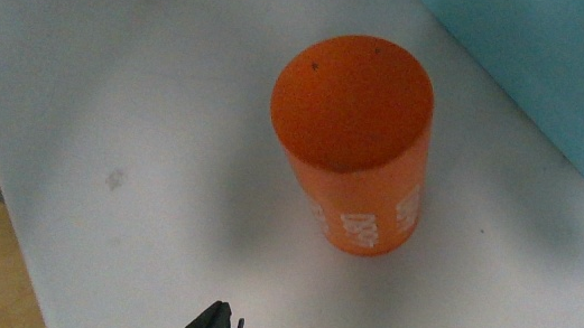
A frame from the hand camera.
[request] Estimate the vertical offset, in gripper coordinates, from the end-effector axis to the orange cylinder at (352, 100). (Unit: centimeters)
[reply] up: 3
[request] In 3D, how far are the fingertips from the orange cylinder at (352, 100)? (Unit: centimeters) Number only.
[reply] 6
